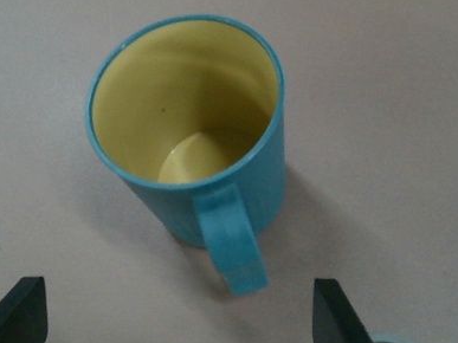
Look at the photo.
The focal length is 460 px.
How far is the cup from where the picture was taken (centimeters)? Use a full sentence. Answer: The cup has a depth from the camera of 24.9 cm.
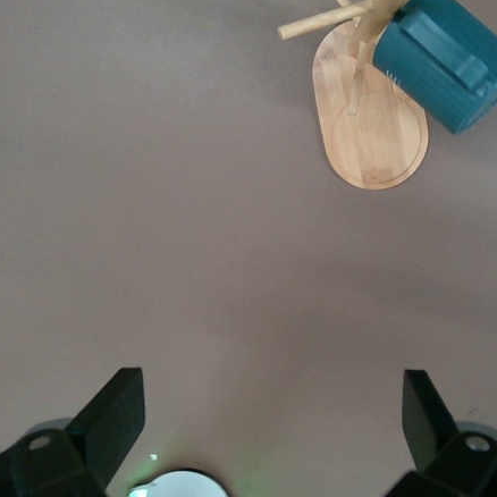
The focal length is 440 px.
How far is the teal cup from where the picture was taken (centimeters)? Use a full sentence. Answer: The teal cup has a depth from the camera of 32.9 cm.
